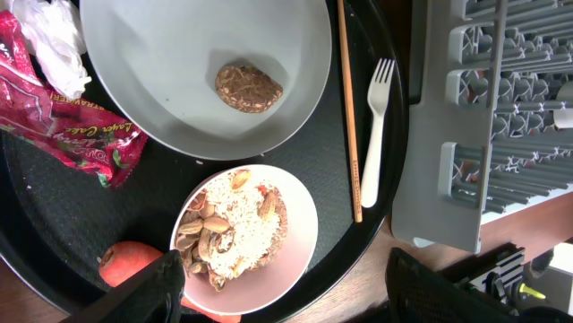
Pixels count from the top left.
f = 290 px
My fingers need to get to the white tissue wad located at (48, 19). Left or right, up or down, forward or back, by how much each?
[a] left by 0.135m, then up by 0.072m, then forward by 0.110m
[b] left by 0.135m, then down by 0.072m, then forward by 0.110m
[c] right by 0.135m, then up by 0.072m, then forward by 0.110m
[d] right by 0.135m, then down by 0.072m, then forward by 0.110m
a
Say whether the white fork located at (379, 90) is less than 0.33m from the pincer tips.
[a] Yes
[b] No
a
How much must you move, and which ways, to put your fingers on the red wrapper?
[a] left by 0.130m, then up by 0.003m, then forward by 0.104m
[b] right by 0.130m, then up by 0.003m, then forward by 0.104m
a
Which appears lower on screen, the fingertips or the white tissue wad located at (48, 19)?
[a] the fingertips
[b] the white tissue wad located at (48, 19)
a
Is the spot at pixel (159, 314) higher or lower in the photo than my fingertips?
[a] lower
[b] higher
a
